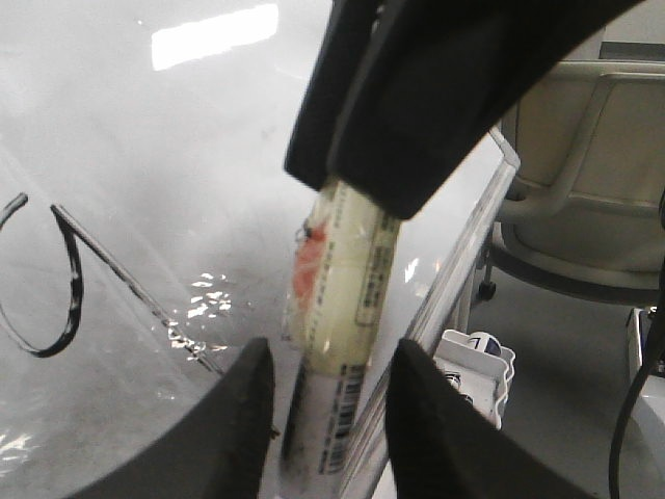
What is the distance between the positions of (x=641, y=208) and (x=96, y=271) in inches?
38.75

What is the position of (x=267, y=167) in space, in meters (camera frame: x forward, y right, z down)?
(0.263, -0.034, -0.030)

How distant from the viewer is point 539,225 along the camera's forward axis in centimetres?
106.5

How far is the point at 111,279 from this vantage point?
180 millimetres

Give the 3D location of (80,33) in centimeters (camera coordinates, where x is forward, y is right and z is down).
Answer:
(21.7, -10.7, -8.1)

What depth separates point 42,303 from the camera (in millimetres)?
162

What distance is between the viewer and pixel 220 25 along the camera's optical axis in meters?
0.29

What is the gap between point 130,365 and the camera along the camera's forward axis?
0.564 ft

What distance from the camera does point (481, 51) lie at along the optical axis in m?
0.10

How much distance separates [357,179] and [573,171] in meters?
0.94

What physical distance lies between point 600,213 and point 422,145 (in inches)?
39.35

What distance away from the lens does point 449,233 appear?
1.216 feet

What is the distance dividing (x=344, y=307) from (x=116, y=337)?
0.322 ft

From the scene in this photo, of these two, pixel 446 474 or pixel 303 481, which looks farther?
pixel 303 481

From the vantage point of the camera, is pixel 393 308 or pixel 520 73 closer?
pixel 520 73

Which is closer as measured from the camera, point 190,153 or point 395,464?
point 395,464

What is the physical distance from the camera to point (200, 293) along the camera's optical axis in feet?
0.66

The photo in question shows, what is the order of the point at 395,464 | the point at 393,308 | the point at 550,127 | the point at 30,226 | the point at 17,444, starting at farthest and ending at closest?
the point at 550,127 → the point at 393,308 → the point at 30,226 → the point at 17,444 → the point at 395,464

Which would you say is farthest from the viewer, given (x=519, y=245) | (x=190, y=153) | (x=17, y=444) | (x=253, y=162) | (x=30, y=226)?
(x=519, y=245)

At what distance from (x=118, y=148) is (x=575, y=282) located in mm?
1103

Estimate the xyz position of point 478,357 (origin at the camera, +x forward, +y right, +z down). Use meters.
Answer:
(0.486, 0.138, 0.124)

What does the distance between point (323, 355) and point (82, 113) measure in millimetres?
149

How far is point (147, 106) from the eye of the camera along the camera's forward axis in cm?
22.5
